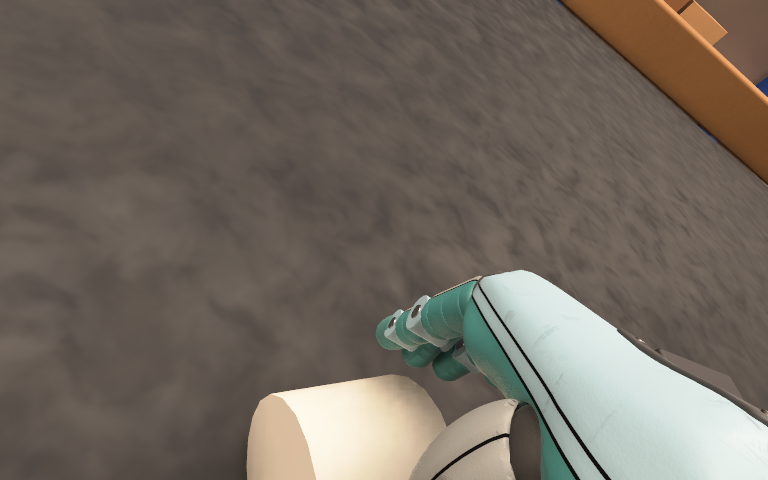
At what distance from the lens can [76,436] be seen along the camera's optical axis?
0.189 metres

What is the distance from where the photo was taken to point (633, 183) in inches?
29.91

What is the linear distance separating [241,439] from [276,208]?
154mm

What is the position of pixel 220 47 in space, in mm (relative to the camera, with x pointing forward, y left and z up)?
(380, 140, 165)

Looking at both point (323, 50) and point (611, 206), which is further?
point (611, 206)

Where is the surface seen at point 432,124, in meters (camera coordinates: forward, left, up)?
(0.502, -0.055, 0.131)

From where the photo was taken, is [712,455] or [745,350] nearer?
[712,455]

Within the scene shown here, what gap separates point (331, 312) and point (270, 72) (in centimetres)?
23.4

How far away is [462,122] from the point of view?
0.544 meters

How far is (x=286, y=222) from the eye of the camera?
12.31 inches

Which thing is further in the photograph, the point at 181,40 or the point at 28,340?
the point at 181,40

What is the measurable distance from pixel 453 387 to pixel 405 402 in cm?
12.2

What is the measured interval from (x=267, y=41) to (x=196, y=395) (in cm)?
33.3

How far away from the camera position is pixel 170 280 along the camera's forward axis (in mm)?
247

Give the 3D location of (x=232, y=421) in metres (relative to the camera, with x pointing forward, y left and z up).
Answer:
(0.224, 0.076, -0.091)

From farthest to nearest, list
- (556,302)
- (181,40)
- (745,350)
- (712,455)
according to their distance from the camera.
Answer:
(745,350) > (181,40) > (556,302) > (712,455)

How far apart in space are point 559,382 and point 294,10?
1.632 ft

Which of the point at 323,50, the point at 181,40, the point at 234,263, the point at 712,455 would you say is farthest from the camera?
the point at 323,50

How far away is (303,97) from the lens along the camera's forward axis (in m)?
0.403

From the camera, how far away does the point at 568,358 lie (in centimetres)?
9.1

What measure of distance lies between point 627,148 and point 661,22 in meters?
0.697

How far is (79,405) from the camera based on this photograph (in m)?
0.195

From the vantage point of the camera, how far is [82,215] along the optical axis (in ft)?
0.790
